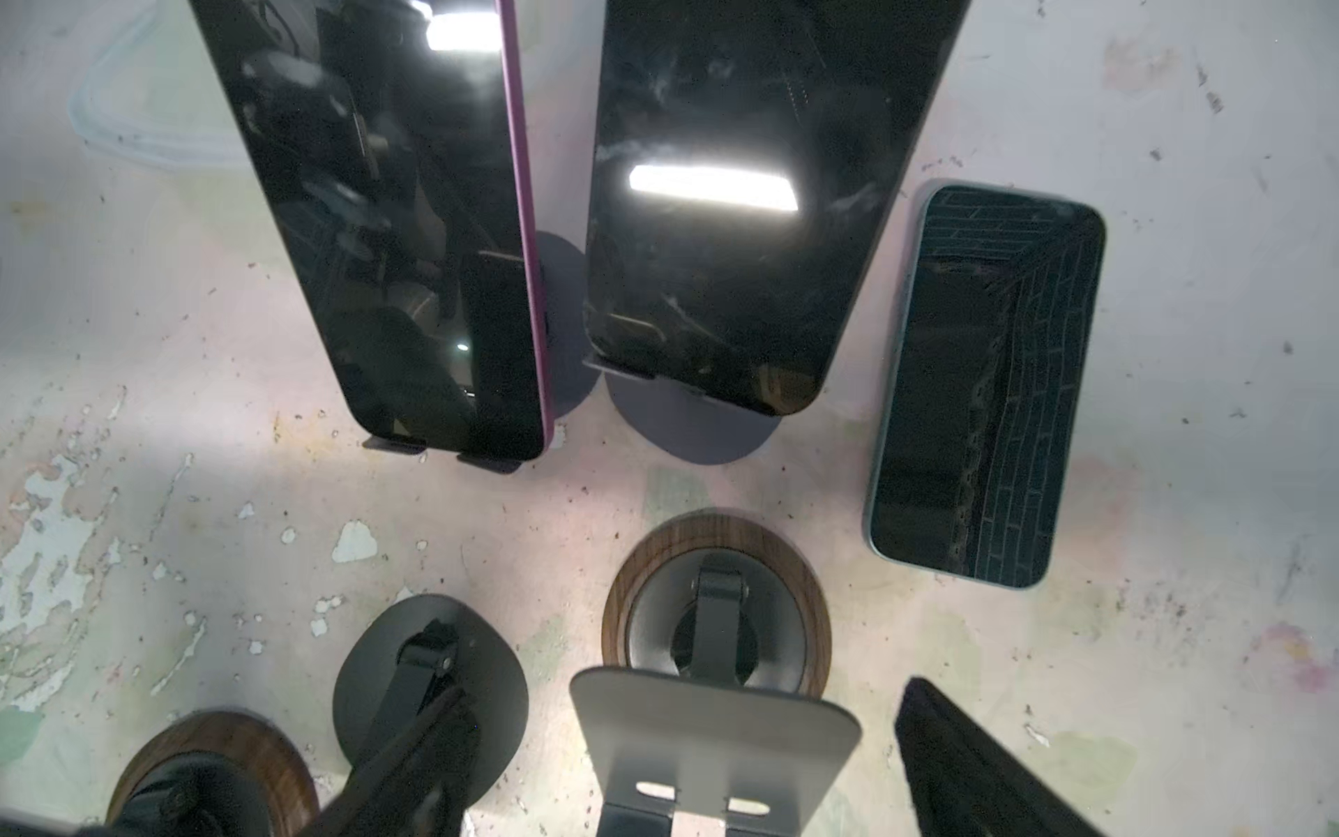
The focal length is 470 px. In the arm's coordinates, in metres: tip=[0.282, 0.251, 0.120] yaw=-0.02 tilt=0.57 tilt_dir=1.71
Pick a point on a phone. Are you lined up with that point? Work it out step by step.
Phone: at (1001, 298)
Spot straight below the gripper: (697, 606)
Error right in the image ≈ 0.123 m
Error up in the image ≈ 0.111 m
Image right, in the arm's axes = (cos(yaw), sin(yaw)) = (cos(-0.02), sin(-0.02)) = (1.000, -0.020)
Image up, in the arm's axes = (-sin(yaw), cos(yaw)) = (0.020, 1.000)
Move = error right × image right + error up × image up = 0.123 × (1.000, -0.020) + 0.111 × (0.020, 1.000) = (0.125, 0.109) m
Goal = tip + move = (0.282, 0.251) + (0.125, 0.109) = (0.407, 0.360) m
Distance to move = √(0.125² + 0.109²) = 0.166 m
Lined up (within 0.02 m)? 0.166 ≥ 0.02, so no
